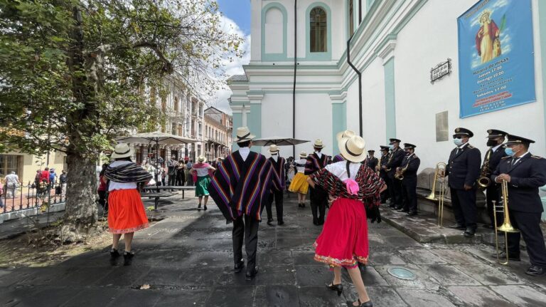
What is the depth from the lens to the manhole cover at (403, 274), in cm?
345.5
